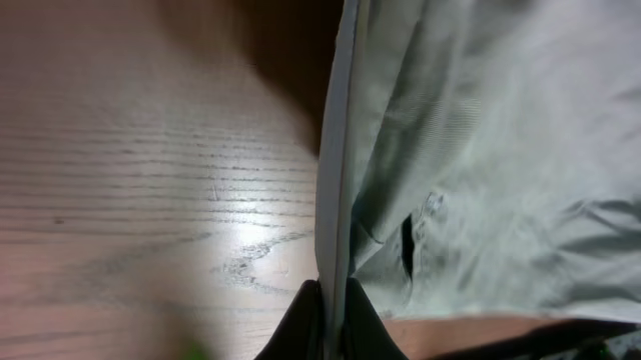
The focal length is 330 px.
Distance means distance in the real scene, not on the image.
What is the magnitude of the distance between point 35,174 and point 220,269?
113 mm

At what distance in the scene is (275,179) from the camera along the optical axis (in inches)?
7.82

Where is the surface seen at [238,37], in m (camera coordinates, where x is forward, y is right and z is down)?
(0.156, -0.041, -0.069)

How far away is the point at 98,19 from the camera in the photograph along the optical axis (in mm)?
136

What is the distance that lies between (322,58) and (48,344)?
9.66 inches

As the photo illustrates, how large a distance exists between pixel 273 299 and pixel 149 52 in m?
0.184

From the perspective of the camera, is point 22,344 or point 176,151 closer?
point 176,151

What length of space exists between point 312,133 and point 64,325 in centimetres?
19.7

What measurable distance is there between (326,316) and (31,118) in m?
0.163

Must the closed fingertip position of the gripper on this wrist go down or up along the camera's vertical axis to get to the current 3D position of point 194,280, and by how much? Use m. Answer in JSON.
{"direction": "down", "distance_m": 0.033}

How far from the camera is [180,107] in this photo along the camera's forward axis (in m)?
0.163

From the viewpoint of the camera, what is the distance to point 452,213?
257 millimetres

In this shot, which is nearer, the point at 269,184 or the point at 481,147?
the point at 269,184

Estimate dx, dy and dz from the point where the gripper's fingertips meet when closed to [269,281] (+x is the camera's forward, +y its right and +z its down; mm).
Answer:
(142, -38, 40)

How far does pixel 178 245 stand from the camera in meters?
0.200

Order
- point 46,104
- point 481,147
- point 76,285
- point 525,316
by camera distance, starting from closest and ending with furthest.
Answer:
1. point 46,104
2. point 76,285
3. point 481,147
4. point 525,316

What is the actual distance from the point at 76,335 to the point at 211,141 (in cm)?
16.0

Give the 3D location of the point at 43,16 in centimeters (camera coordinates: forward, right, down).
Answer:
(13.1, -11.3, -6.7)

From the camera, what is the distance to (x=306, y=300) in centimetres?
7.8

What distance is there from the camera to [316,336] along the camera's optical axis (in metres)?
0.062

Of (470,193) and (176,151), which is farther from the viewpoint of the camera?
(470,193)

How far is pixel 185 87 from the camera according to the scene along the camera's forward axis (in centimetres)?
15.9

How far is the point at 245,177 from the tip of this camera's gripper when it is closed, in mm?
112

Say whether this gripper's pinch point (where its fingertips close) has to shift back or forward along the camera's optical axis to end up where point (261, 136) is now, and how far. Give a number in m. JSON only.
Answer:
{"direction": "forward", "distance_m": 0.088}

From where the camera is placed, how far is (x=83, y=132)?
0.507ft

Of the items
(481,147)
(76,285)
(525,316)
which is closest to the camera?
(76,285)

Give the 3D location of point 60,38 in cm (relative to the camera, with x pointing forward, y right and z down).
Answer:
(13.6, -11.1, -6.0)
